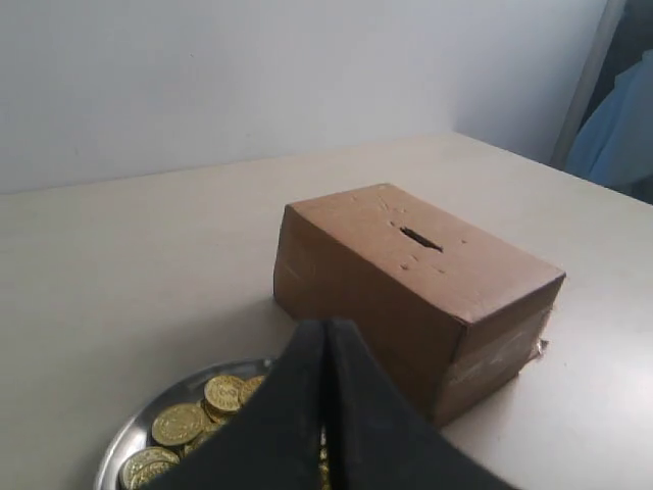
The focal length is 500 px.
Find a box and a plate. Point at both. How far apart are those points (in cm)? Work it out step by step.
Box: at (450, 303), depth ≈ 32.5 cm
Plate: at (133, 438), depth ≈ 31.8 cm
Offset in the image plane ≈ 21.8 cm
Depth offset = 32.5 − 31.8 = 0.7 cm
Distance = √(offset in the image plane² + depth offset²) = √(21.8² + 0.7²) = 21.8 cm
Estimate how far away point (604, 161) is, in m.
1.511
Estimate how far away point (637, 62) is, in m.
1.391
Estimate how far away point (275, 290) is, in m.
0.472
